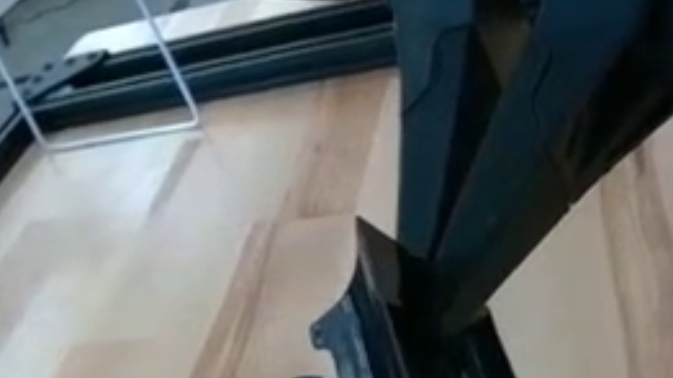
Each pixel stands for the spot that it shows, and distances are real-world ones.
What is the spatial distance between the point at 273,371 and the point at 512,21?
0.214 m

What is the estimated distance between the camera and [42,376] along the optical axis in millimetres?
384

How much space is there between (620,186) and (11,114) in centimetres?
43.7

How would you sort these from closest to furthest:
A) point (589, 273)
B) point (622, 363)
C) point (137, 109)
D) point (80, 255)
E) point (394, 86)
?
point (622, 363) → point (589, 273) → point (80, 255) → point (394, 86) → point (137, 109)

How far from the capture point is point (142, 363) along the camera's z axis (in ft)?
1.213

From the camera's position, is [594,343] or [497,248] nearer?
[497,248]

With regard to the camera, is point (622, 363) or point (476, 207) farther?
point (622, 363)

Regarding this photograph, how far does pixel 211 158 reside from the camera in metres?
0.509

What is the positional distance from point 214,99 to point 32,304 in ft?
0.655

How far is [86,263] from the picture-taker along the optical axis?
451 mm

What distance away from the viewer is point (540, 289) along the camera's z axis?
337mm

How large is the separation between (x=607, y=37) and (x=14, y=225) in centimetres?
44.9

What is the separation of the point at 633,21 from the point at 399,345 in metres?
0.063

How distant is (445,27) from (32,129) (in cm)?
49.7

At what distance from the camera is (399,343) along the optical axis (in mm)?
130

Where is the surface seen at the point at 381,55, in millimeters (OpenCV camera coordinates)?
(28, -83, 534)

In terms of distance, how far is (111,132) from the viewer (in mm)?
580

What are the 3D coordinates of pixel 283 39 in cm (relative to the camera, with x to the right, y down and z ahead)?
(-3.8, -10.4, 60.3)

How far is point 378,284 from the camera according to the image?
0.436 feet

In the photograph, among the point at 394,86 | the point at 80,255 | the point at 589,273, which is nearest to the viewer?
the point at 589,273

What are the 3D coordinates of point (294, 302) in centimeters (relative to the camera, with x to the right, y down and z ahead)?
(-1.9, 5.2, 37.6)

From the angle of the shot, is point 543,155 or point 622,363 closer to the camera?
point 543,155

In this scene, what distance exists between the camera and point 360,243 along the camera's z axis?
135 mm
